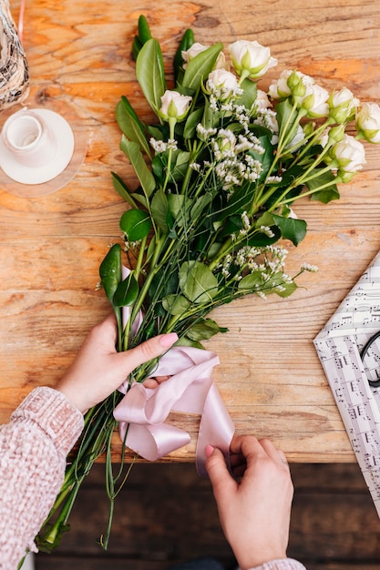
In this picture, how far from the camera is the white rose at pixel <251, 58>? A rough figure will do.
about 88 cm
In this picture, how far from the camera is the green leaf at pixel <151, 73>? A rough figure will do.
about 95 cm
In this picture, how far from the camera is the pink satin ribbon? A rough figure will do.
about 95 cm
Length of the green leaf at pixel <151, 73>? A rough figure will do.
about 9 cm
